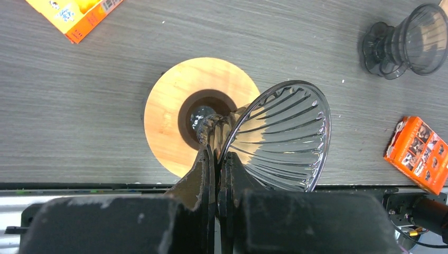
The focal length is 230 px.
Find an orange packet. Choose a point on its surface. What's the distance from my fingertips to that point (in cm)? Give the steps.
Where the fingertips would meet: at (219, 155), depth ≈ 14.9 cm
Orange packet: at (417, 149), depth ≈ 45.5 cm
Forward = object depth - fingertip depth = 45.5 - 14.9 = 30.6 cm
Right of the fingertips ≈ 39.4 cm
Down from the fingertips ≈ 2.6 cm
Distance = √(forward² + right² + down²) = √(30.6² + 39.4² + 2.6²) = 50.0 cm
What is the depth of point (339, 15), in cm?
38.4
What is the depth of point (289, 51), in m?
0.361
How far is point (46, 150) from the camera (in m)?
0.270
